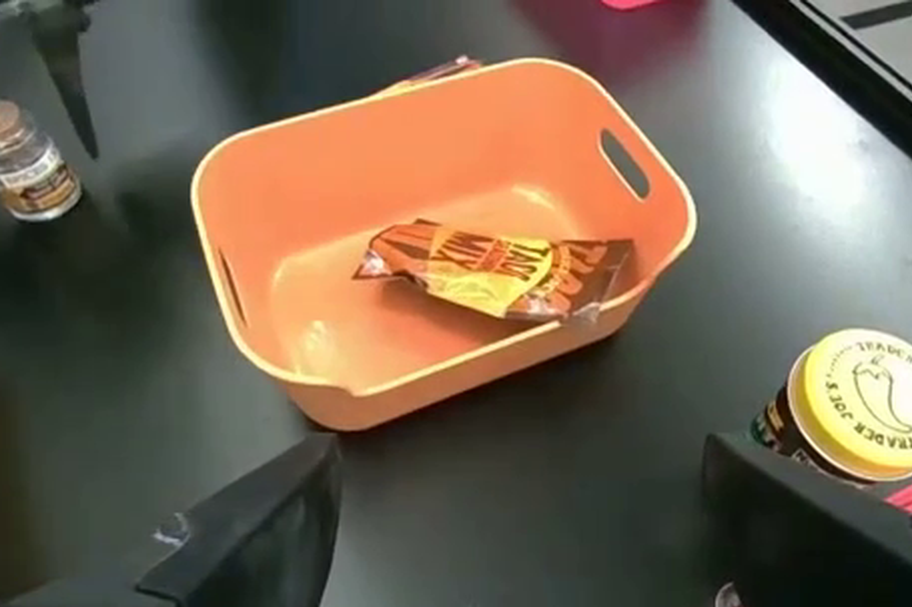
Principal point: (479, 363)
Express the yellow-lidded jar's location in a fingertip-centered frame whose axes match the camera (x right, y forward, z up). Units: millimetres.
(109, 93, 2)

